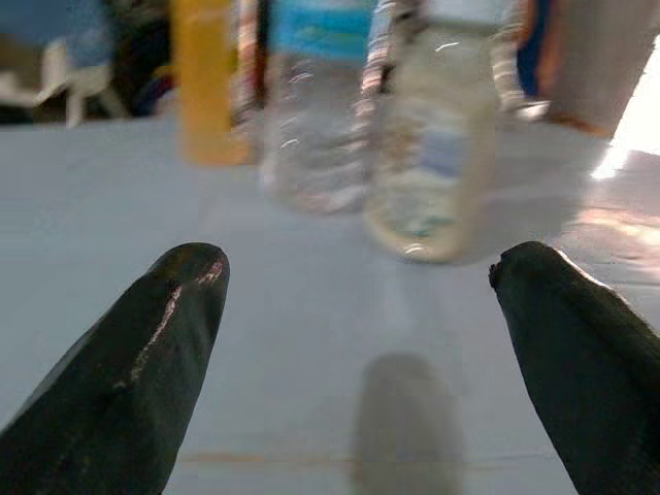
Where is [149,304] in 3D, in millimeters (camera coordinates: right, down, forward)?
(-30, 10, 71)

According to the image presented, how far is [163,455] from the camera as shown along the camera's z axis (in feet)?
0.23

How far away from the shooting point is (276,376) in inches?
6.08

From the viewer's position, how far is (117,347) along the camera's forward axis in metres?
0.06

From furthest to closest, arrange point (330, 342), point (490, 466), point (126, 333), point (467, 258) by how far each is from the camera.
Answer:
point (467, 258)
point (330, 342)
point (490, 466)
point (126, 333)

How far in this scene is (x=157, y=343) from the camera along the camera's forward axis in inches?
2.57

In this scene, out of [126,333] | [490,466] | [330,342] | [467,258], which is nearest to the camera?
[126,333]

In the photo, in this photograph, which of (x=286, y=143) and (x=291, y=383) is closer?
(x=291, y=383)

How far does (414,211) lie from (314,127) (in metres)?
0.08

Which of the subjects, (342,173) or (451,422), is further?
(342,173)

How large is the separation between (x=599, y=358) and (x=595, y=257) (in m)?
0.26

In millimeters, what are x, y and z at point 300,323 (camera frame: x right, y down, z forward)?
(-12, 35, 183)

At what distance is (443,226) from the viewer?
0.718 ft

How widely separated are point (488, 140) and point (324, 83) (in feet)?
0.32

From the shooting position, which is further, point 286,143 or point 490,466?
point 286,143

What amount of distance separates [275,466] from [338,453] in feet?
0.07

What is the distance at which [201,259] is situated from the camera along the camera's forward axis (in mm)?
89

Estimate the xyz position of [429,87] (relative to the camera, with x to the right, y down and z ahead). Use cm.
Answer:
(4.9, -7.6, 20.3)

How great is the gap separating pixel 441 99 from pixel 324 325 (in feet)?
0.39

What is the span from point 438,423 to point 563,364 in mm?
84

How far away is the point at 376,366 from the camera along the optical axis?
167 mm

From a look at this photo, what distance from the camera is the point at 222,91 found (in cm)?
29.9

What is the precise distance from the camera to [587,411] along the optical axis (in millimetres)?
69
